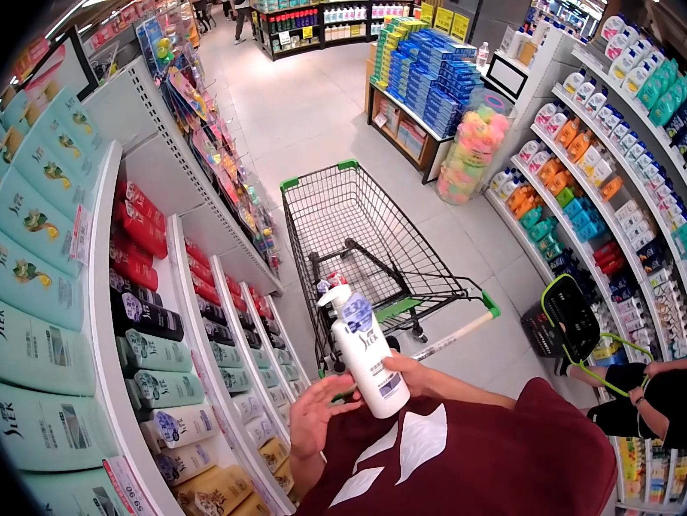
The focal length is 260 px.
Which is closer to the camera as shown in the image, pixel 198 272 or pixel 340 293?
pixel 340 293

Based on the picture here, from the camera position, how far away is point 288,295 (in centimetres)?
169.7

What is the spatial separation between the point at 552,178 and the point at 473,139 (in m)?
0.583

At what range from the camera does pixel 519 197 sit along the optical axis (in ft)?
5.043

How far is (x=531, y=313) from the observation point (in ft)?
4.324

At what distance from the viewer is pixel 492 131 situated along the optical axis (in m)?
1.207

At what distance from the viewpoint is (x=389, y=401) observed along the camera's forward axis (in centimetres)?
35.3

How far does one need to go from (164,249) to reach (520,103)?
1.801 meters

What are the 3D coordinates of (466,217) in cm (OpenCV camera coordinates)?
(93.0, -31.3, 182.7)

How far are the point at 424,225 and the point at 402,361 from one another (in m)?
1.483

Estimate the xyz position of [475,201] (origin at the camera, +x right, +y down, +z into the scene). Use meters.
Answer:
(1.046, -0.462, 1.889)

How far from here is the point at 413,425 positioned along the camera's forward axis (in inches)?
11.68

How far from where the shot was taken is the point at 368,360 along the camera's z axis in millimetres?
353

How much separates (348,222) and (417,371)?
3.219ft

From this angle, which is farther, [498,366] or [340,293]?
[498,366]

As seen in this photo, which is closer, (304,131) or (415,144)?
(415,144)

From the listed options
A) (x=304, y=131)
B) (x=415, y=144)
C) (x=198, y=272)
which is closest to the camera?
(x=198, y=272)

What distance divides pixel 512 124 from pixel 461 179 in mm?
538

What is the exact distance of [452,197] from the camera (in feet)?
5.722

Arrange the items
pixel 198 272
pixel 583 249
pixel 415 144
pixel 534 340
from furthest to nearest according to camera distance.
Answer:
1. pixel 415 144
2. pixel 534 340
3. pixel 583 249
4. pixel 198 272

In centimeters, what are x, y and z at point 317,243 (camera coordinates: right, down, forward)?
(-12.8, -6.9, 127.0)

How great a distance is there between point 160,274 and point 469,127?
5.325ft

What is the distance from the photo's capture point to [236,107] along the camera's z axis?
2.608 m
